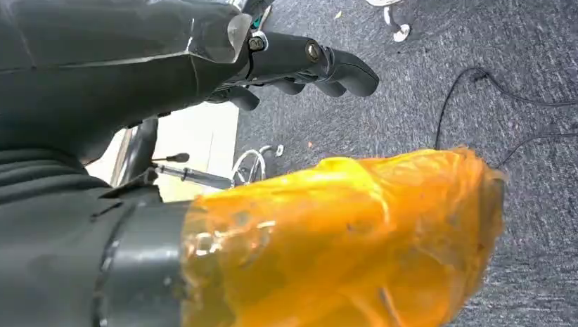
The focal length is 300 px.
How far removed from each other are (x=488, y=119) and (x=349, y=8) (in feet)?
1.098

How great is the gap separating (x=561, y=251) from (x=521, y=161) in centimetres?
9.0

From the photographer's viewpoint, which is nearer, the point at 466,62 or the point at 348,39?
the point at 466,62

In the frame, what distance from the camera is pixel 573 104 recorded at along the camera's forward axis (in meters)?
0.276

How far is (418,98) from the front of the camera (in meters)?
0.404

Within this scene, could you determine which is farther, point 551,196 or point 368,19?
point 368,19

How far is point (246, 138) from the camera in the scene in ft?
2.630

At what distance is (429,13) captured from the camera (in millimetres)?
409

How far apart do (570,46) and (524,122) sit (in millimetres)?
79

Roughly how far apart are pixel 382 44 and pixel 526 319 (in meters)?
0.395

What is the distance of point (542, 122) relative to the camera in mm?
292

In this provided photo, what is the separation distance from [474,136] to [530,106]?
0.059 metres

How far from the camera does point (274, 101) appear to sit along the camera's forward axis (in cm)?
71.4

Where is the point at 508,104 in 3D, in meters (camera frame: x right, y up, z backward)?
(0.237, 0.064, -0.319)

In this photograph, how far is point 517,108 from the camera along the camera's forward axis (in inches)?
12.21

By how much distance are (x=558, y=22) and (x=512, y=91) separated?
7.2cm

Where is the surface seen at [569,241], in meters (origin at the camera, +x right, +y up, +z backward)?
(0.255, -0.071, -0.265)

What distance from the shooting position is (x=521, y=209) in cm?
29.7

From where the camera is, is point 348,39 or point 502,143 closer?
point 502,143

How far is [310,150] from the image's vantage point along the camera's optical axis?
579 millimetres

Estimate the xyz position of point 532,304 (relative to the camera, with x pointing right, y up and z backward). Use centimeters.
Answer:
(23.4, -13.5, -28.0)
